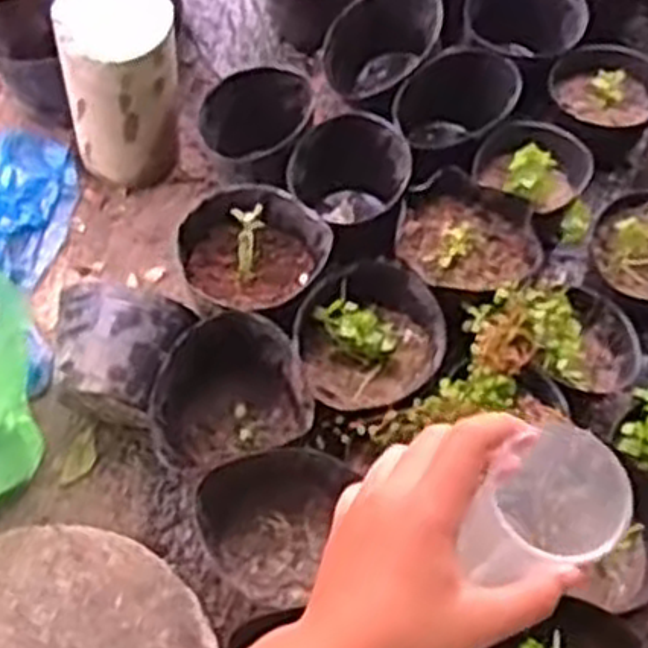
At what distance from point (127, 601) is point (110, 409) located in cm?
24.1

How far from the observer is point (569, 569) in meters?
0.443

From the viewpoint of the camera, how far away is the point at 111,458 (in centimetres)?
137.2

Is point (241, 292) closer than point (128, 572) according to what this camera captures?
No

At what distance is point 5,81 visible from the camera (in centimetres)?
154.4

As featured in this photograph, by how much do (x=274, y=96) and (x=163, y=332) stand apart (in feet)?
1.580

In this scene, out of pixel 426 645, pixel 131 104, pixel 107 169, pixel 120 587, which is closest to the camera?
pixel 426 645

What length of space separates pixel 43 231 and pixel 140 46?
1.098 feet

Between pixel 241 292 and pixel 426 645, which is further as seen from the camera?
pixel 241 292

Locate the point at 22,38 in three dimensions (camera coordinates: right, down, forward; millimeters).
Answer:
(-444, -418, 1527)

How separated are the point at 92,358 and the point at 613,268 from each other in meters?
0.703

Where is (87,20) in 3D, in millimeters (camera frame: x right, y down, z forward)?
(-300, -383, 1319)

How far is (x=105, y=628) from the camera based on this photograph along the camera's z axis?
3.938 feet

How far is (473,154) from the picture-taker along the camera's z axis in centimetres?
144.4

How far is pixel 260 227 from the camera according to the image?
4.577 feet

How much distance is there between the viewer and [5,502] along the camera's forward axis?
133.3cm

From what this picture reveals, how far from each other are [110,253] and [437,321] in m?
0.508

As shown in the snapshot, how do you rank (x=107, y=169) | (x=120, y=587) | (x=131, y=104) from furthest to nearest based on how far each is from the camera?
(x=107, y=169) > (x=131, y=104) > (x=120, y=587)

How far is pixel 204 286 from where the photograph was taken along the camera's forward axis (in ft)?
4.604

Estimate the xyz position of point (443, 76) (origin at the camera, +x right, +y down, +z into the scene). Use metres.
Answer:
(0.198, -0.411, 1.751)

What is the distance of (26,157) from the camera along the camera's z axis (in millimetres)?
1540

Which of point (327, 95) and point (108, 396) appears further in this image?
point (327, 95)

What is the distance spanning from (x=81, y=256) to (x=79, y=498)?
366mm
